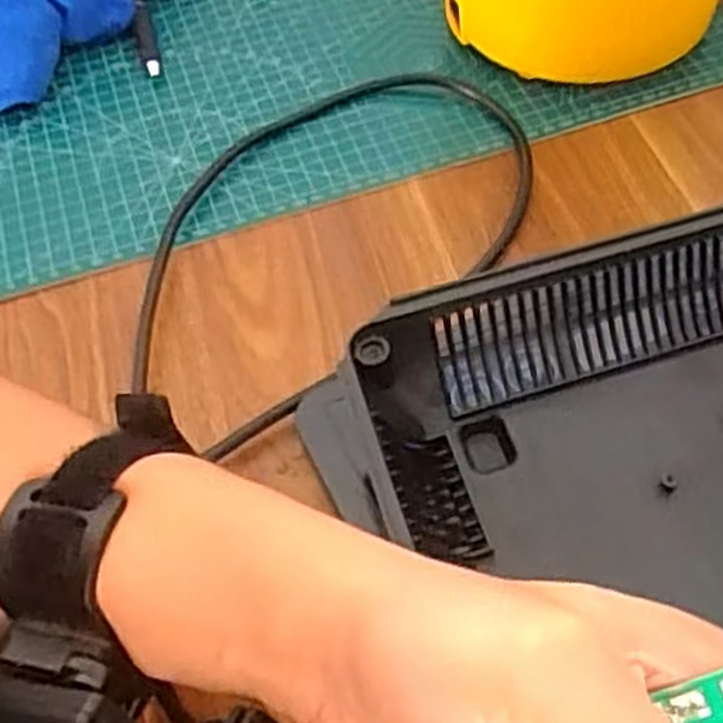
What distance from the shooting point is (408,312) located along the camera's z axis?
1.130 ft

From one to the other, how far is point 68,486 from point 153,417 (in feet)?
0.12

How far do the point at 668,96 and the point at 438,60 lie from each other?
5.31 inches

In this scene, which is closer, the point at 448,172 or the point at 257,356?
the point at 257,356

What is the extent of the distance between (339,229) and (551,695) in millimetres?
326

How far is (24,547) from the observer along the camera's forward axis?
0.27 meters

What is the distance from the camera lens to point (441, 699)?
18.7 centimetres

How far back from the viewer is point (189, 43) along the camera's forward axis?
0.57 metres

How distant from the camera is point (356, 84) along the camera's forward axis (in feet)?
1.73

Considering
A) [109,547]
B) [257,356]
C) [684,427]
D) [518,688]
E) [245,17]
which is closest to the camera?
[518,688]

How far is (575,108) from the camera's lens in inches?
19.63

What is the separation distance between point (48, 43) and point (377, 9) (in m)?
0.19

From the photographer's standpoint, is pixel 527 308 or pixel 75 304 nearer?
pixel 527 308

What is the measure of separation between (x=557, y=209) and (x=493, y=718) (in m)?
0.33

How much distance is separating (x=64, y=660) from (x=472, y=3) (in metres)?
0.39

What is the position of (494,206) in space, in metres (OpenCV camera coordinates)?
(0.069, -0.080, 0.468)

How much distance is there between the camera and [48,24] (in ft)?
1.78

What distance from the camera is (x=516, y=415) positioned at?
0.36 m

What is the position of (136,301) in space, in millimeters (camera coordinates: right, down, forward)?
(-106, -30, 457)

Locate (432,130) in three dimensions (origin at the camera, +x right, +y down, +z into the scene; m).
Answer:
(0.040, -0.127, 0.499)

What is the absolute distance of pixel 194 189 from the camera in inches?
19.17

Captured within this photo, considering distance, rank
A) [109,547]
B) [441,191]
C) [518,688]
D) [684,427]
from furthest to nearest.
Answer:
[441,191] > [684,427] > [109,547] > [518,688]

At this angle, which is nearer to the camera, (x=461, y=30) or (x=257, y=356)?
(x=257, y=356)
